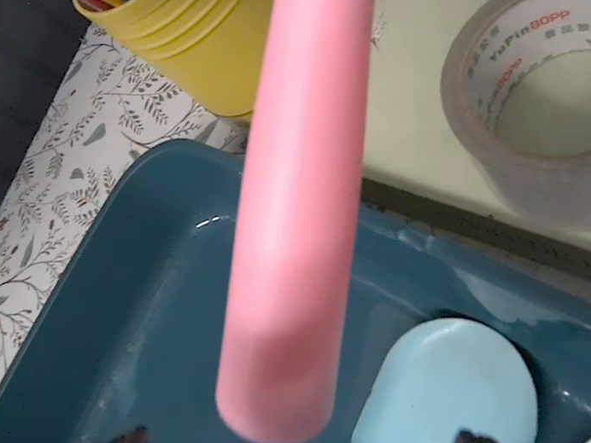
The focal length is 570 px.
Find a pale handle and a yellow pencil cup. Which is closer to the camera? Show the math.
Pale handle: pixel (306, 148), depth ≈ 9.7 cm
Yellow pencil cup: pixel (197, 24), depth ≈ 31.4 cm
Depths: 9.7 < 31.4
Closer to the camera: pale handle
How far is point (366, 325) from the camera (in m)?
0.311
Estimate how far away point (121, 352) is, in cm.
38.3
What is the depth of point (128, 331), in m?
0.385
